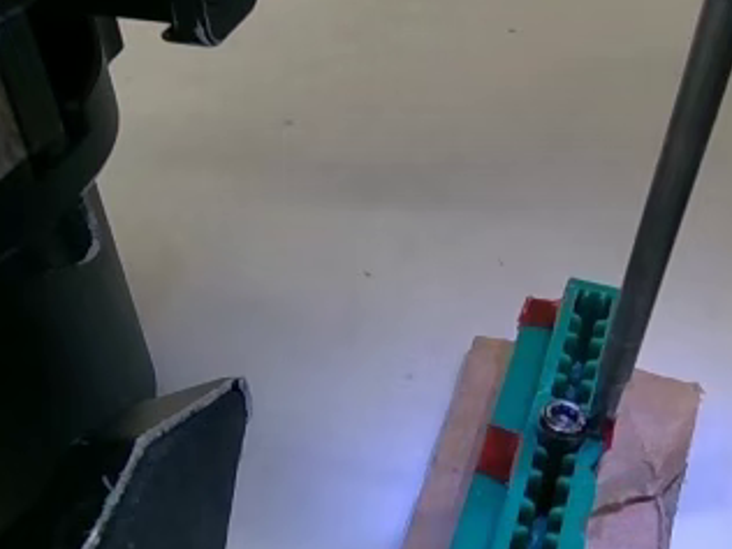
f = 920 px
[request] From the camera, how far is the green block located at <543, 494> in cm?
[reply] 9.1 centimeters.
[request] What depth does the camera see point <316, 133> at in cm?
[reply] 16.9 centimeters.
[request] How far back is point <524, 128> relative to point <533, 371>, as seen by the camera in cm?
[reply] 6.1 centimeters.
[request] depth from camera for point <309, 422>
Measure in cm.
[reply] 11.7 centimeters.
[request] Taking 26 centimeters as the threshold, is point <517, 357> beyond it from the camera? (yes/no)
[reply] No.
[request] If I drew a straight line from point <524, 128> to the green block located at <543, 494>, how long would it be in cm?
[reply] 9.0 centimeters.
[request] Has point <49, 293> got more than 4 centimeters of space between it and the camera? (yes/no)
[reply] Yes.
